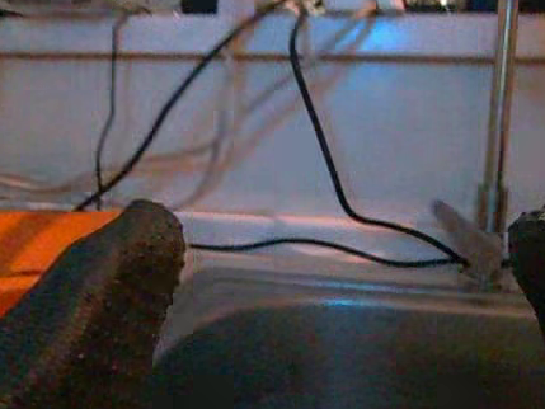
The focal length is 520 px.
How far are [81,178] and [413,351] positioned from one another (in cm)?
38.0

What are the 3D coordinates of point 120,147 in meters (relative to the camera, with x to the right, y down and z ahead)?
(-0.156, -0.059, 0.540)

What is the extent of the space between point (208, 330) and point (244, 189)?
174mm

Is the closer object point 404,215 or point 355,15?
point 355,15

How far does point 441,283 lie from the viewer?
0.45 m

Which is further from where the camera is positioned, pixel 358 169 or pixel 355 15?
pixel 358 169

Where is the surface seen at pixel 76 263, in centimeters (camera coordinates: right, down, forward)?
(-2.8, 0.9, 7.7)

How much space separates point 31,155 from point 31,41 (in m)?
0.12

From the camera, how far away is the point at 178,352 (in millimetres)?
369

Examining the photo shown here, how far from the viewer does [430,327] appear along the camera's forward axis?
16.56 inches

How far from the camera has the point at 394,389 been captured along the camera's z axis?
1.420ft

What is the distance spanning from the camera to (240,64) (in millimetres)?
486

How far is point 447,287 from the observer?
0.45 metres

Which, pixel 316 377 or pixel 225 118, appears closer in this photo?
pixel 316 377

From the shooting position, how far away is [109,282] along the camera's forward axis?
0.07 meters

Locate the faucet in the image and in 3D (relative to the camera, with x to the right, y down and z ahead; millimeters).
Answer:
(503, 76), at (186, -102, 393)

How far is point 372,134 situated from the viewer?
1.557 feet

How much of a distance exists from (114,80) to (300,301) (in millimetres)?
290
